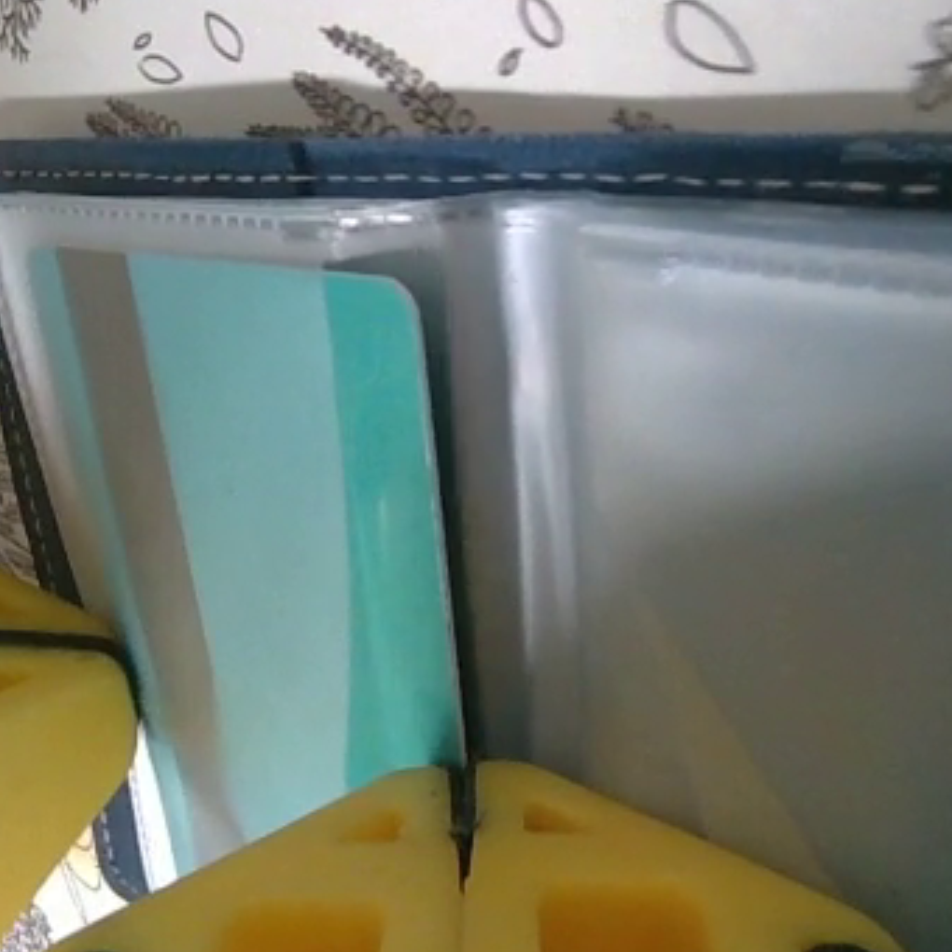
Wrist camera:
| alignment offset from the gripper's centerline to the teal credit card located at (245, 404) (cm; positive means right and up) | -1.9, 3.0 |
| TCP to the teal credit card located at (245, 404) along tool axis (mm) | 20 |
